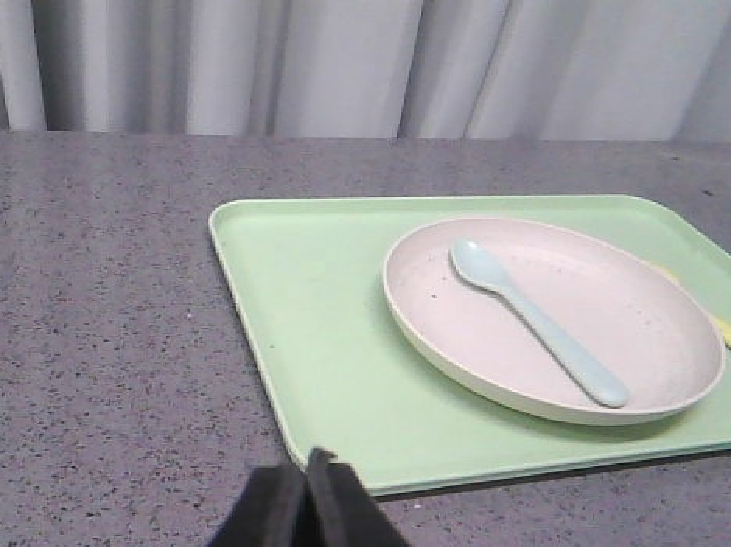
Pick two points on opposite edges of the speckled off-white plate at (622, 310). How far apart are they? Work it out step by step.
True size ≈ 19.4 cm
Opposite edges: (385, 267), (718, 378)
Size in the image = sqrt((718 - 385)^2 + (378 - 267)^2) = 351 px
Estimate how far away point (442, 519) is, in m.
0.35
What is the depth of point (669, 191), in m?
0.68
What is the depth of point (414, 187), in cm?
62.5
